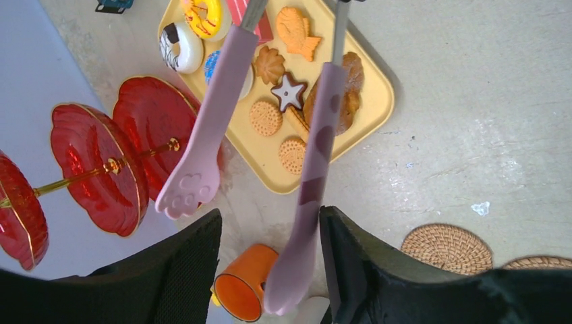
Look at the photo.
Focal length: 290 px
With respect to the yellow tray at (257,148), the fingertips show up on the right side of the frame.
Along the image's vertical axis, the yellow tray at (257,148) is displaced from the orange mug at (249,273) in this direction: up.
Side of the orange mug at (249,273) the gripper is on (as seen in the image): right
